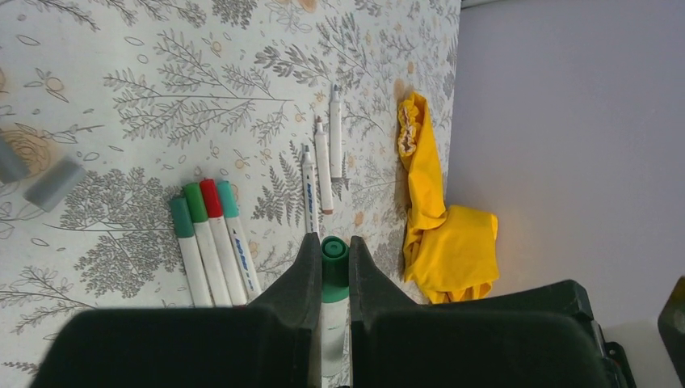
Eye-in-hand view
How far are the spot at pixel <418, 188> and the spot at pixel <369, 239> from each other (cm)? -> about 11.8 cm
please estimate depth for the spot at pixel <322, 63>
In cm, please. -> about 38.3 cm
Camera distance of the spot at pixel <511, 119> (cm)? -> about 71.2 cm
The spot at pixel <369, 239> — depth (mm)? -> about 504 mm
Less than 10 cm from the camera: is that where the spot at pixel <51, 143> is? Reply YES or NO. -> NO
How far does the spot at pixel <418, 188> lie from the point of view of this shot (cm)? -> about 54.8 cm
